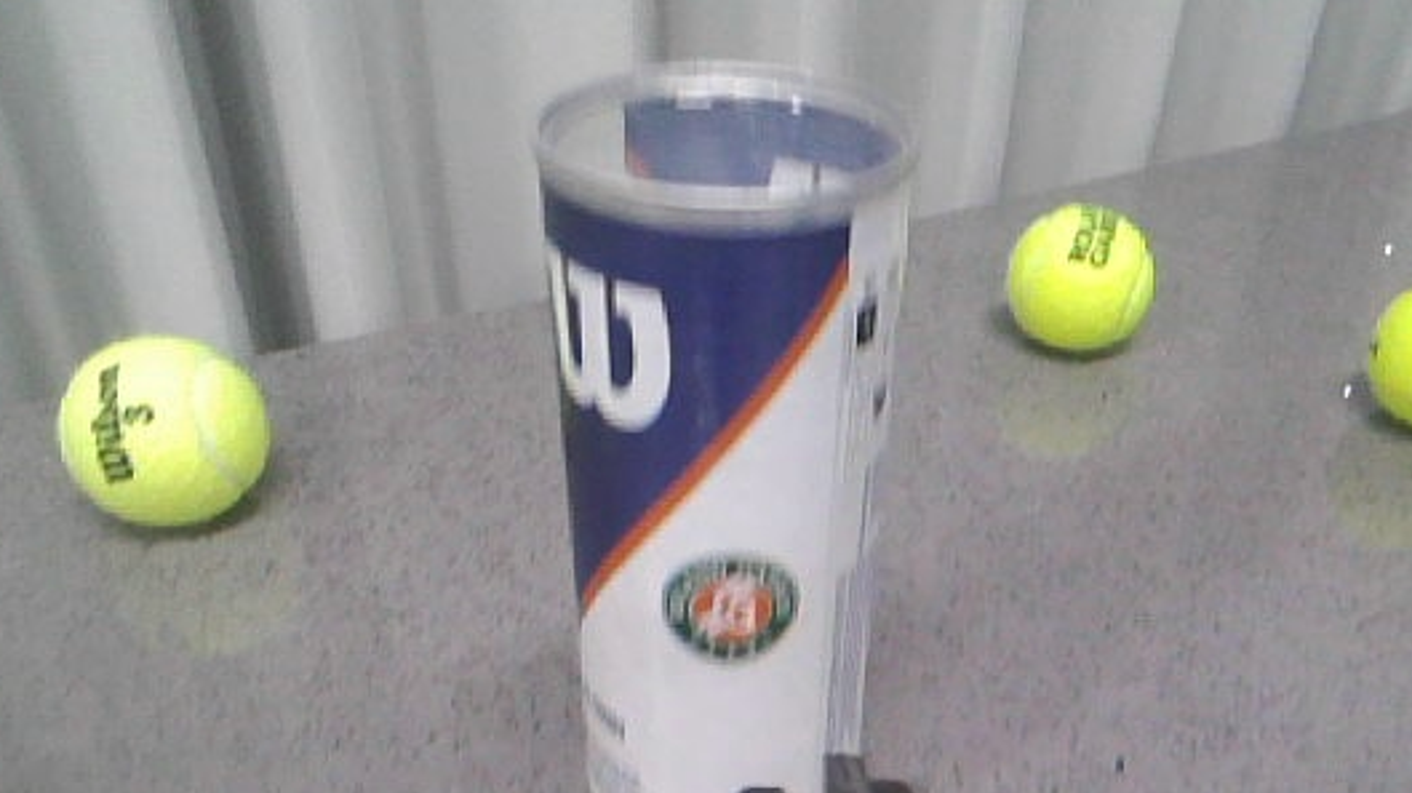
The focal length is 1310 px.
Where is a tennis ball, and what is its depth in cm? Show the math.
Location: (1085, 279)
Endpoints: (1007, 277), (1154, 277)
Size in pixels = 1154 - 1007 = 147 px
True size: about 6.6 cm
Distance from the camera = focal length * true size / size in pixels = 1310 * 6.6 / 147 = 58.8 cm
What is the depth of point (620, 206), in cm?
22.6
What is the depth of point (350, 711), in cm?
41.5
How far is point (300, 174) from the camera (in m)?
0.577
